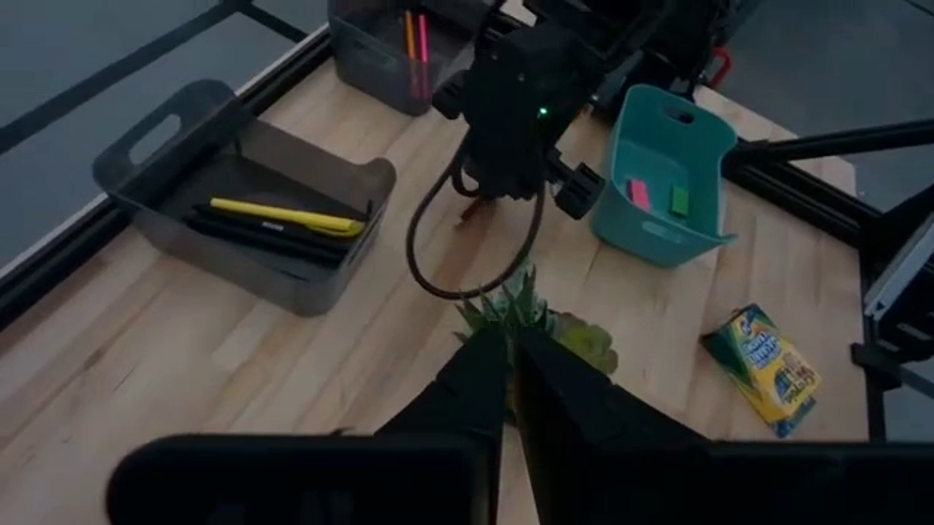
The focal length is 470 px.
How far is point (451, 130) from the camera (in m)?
0.56
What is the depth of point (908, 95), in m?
2.79
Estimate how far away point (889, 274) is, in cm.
57.3
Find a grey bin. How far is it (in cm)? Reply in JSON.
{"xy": [231, 158], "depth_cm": 46.3}
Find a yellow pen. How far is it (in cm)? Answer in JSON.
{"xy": [336, 226], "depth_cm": 43.9}
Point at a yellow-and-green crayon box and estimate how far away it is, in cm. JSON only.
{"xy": [777, 379], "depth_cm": 46.0}
